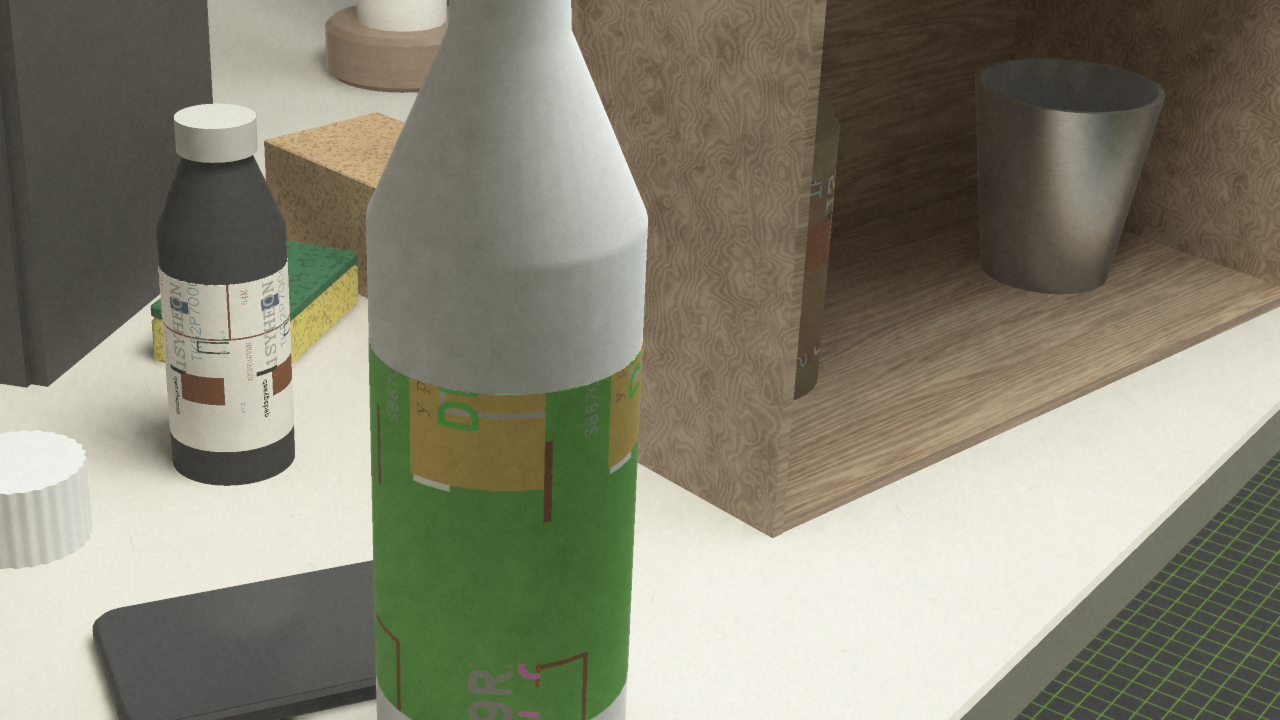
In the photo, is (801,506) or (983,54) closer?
(801,506)

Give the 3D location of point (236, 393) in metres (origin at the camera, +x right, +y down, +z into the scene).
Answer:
(-0.155, 0.013, 0.741)

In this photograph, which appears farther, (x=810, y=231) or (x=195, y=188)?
(x=810, y=231)

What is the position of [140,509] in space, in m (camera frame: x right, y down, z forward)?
(-0.191, 0.057, 0.738)

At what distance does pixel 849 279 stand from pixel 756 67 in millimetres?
295

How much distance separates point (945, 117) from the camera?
3.410 ft

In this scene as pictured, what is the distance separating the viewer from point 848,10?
95.5cm

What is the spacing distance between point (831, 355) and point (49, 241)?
34.5 cm

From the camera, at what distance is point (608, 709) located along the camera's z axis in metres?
0.57

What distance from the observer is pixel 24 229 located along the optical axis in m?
0.80

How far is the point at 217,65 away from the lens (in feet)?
4.13

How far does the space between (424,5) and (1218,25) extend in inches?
19.69

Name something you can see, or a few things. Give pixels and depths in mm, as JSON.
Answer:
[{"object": "bottle", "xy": [225, 305], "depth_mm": 725}]

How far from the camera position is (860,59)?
3.196ft

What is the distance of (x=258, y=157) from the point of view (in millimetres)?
1101

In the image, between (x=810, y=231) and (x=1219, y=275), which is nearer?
(x=810, y=231)

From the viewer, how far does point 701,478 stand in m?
0.76

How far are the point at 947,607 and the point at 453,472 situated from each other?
0.25 meters
